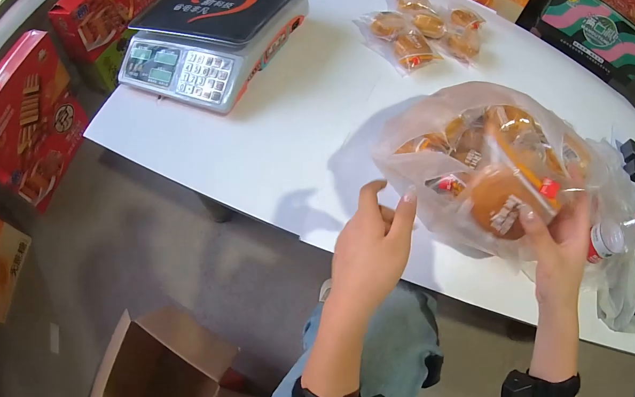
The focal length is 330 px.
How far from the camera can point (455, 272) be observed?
473 mm

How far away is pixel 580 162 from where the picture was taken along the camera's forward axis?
0.356 metres

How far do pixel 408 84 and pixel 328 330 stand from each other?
1.732ft

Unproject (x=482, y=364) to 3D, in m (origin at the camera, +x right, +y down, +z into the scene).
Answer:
(0.418, 0.445, 0.709)

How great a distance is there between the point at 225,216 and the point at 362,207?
0.762m

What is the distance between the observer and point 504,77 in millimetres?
658

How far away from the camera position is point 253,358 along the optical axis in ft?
2.593

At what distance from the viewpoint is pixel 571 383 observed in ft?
0.749

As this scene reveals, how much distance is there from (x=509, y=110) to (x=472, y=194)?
0.211 meters

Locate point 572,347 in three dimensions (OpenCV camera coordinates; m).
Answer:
(0.250, 0.152, 0.231)

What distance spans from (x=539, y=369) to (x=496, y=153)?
0.764 feet

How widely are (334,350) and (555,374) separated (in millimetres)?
234

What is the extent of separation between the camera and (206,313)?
2.786 feet

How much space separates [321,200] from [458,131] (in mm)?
233

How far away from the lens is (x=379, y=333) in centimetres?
32.4

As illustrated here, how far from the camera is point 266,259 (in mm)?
937

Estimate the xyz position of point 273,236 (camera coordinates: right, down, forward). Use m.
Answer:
(-0.132, 0.112, 0.975)

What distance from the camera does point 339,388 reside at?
0.863ft
